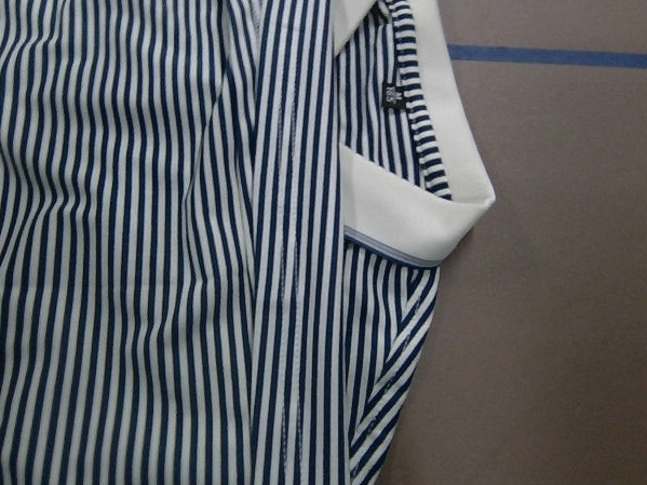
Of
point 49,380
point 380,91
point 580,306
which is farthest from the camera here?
point 380,91

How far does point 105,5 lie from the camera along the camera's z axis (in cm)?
27.1

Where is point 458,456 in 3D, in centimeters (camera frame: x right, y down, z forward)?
(6.0, 9.5, 22.4)

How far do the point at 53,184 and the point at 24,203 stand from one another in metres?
0.017

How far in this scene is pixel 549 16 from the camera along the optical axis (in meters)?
0.295

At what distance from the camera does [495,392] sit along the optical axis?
0.765 feet

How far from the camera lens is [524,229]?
257 millimetres

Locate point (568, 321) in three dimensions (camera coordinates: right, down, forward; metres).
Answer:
(0.120, 0.039, 0.245)

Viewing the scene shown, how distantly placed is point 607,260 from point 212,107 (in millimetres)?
217

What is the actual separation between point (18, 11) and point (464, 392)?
0.306 m

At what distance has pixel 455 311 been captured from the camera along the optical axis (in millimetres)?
243

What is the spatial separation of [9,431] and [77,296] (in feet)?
0.202

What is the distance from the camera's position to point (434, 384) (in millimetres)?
232

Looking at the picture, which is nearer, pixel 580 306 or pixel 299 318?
pixel 299 318

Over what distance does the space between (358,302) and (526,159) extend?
0.401 ft

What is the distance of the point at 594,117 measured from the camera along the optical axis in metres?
0.278

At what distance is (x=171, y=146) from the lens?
252 millimetres

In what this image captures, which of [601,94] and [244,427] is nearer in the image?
[244,427]

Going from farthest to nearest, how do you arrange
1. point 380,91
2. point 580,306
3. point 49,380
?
point 380,91 → point 580,306 → point 49,380

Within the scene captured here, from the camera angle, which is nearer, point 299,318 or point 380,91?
point 299,318

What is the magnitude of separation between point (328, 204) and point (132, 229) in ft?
0.310

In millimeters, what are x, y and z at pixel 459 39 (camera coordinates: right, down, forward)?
(79, -118, 287)

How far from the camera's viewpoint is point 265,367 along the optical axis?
0.221 meters
